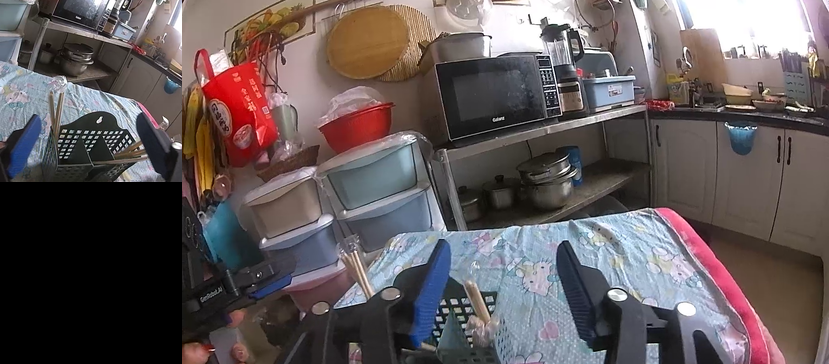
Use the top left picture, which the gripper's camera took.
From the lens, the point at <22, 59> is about 86.3 cm away.
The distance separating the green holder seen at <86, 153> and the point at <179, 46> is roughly 200.9 cm.
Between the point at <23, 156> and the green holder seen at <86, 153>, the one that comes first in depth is the point at <23, 156>.
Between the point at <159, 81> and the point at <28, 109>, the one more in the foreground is the point at <28, 109>.
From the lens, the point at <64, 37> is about 118.6 cm away.
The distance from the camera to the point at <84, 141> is 28.3 cm.
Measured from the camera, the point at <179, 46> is 165.7 cm away.
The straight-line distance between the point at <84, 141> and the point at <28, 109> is 21.1 cm.
